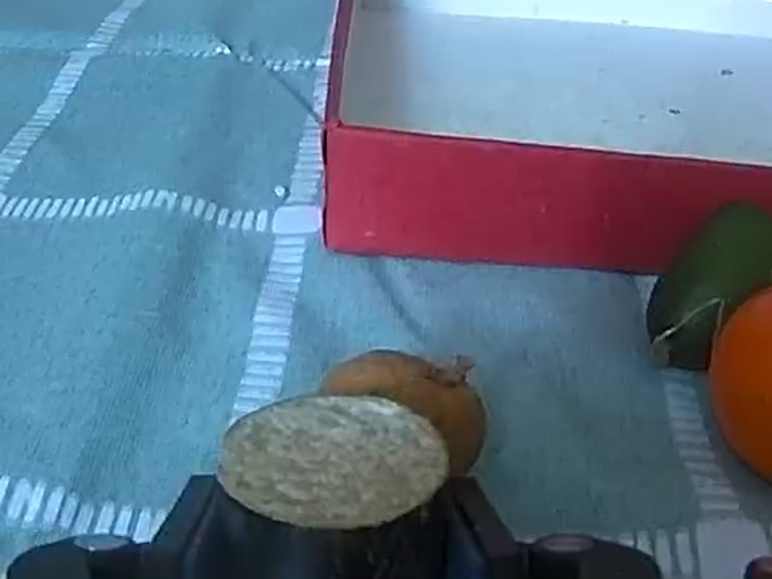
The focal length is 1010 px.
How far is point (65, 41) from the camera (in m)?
0.361
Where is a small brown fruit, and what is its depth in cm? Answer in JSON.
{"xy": [428, 377], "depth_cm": 17.6}
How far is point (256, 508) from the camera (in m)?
0.123
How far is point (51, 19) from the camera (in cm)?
38.0
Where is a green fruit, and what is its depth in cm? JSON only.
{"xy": [741, 249], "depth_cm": 20.6}
